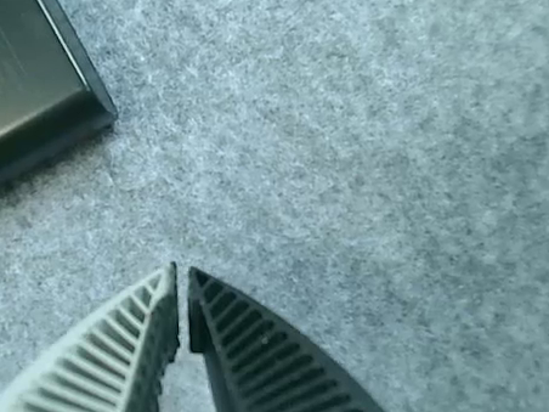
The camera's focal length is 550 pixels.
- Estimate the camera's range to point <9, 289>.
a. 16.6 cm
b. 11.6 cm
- a. 16.6 cm
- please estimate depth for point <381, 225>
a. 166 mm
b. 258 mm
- a. 166 mm
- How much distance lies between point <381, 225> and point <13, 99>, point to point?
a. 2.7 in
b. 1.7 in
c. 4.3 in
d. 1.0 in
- c. 4.3 in
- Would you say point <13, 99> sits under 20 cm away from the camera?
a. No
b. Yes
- b. Yes
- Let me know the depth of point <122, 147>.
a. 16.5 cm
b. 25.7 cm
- a. 16.5 cm
